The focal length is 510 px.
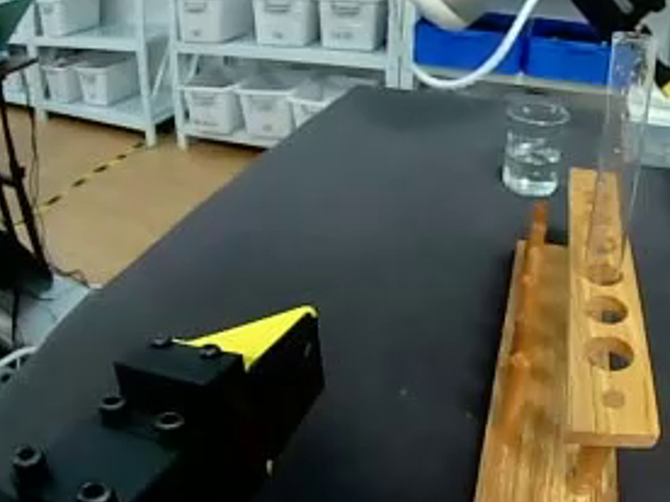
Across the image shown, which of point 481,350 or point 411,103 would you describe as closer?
point 481,350

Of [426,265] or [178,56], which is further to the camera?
[178,56]

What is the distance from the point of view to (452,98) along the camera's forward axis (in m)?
0.767

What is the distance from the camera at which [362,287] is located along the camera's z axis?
1.271 ft

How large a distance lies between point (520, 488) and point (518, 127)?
1.157ft

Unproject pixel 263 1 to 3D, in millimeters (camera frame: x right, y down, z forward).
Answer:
(-364, -1033, 2024)

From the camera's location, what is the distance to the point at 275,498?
24.2cm

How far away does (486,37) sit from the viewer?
1.670 metres

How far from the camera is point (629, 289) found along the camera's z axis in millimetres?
222

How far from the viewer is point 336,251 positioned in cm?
42.8

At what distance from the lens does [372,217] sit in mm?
474

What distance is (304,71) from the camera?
2.447 m

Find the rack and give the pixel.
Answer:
[571,360]

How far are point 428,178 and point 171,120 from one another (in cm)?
272.8

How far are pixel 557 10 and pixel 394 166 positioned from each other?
198.9cm

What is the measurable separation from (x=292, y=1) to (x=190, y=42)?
0.588 m

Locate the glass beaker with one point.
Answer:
(537, 146)

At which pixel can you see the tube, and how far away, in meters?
[625,117], 0.188 meters

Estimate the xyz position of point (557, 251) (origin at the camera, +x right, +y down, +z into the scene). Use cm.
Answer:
(16.8, 0.3, 36.6)

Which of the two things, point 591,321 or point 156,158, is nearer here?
point 591,321
